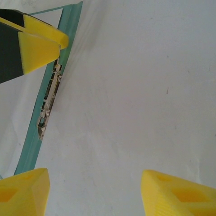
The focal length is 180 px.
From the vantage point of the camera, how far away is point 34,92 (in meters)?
0.28

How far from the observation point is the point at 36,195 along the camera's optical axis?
73 mm

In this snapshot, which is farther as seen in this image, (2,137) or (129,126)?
(2,137)

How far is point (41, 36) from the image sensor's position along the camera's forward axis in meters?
0.15

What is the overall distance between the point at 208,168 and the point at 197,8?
121mm

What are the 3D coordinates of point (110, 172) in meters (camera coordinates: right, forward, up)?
(0.002, 0.165, -0.061)

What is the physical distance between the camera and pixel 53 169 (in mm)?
215

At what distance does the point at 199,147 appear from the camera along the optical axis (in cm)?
12.6

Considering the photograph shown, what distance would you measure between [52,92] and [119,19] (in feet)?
0.41

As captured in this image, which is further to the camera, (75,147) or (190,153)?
(75,147)

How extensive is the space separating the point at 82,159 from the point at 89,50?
129 millimetres

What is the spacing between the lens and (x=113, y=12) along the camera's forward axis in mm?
201

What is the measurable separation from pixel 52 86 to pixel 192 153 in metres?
0.18

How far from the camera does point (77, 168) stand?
7.50 inches

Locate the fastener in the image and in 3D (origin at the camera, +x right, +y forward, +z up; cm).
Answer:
[50, 100], at (-7.9, 23.7, 1.0)

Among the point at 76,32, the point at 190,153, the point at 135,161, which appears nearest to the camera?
the point at 190,153

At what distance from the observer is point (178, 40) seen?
150 mm

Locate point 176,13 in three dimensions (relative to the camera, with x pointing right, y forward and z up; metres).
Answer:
(0.059, 0.155, 0.081)
